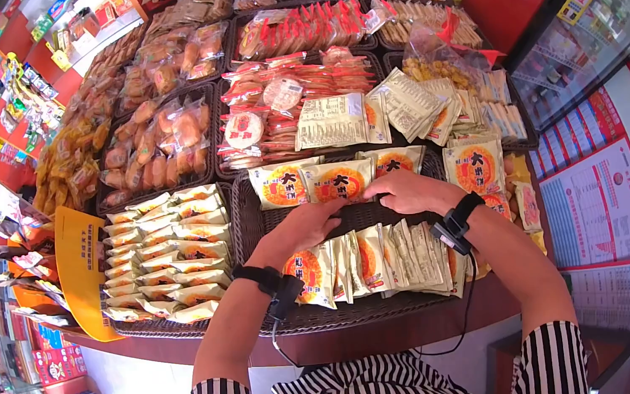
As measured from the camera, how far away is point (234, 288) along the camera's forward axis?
0.296m

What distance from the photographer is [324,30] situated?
58.8cm

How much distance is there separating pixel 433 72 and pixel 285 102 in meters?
0.382

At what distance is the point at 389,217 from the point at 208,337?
0.386 metres

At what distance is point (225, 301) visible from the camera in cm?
28.4

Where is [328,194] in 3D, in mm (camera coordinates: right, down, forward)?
(25, -4, 463)

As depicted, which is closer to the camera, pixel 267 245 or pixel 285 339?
pixel 267 245

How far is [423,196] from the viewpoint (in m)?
0.330

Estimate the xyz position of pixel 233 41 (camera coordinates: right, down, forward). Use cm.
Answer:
(-24.1, -45.4, 62.4)

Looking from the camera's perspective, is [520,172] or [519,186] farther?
[520,172]

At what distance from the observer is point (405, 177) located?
0.361 meters

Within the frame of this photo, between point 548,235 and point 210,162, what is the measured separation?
1.834 m

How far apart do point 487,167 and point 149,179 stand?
736 millimetres

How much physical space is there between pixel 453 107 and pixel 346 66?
0.811 feet

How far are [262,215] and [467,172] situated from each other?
0.405 metres

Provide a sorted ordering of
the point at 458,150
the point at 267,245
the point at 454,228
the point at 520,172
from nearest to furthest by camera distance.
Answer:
the point at 454,228 → the point at 267,245 → the point at 458,150 → the point at 520,172

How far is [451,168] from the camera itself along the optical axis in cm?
43.7

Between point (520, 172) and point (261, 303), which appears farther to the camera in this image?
point (520, 172)

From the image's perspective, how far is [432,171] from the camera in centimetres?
46.2

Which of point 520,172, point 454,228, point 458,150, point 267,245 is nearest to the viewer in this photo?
point 454,228

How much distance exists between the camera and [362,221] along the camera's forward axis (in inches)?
19.78

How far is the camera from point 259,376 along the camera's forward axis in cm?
113.1

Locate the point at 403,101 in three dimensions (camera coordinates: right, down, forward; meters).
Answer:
(0.163, -0.184, 0.444)
